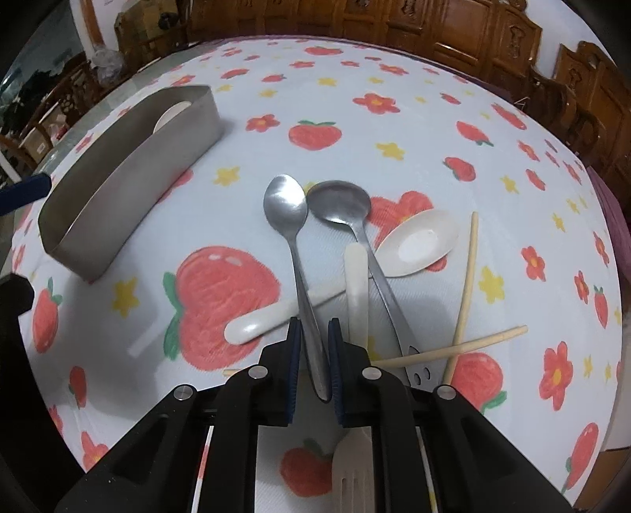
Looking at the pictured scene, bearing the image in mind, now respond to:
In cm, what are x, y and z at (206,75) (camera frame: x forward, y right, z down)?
(31.8, -20.3, -36.0)

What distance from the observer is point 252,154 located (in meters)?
0.194

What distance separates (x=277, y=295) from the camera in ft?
0.457

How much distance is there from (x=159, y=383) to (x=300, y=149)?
208mm

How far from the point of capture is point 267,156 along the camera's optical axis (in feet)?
0.627

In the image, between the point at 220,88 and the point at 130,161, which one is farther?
the point at 220,88

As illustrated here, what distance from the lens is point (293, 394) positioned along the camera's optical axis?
7.3 centimetres

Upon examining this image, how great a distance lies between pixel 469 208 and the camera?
0.166m

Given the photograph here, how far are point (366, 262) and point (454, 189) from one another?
114 millimetres

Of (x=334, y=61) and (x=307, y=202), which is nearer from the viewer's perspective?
(x=307, y=202)

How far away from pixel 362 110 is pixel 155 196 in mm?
227

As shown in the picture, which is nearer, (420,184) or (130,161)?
(130,161)

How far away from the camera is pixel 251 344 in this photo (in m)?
0.127

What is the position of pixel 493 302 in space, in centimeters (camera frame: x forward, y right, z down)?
(13.3, 12.3, 2.5)

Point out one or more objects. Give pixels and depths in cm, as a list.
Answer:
- white fork (355, 284): 13.3 cm
- white ceramic spoon (418, 241): 13.9 cm
- tray (118, 178): 12.7 cm
- steel spoon (286, 201): 15.9 cm

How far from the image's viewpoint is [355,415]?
65 millimetres

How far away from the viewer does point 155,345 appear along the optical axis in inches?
4.93

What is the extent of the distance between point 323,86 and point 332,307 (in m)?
0.287
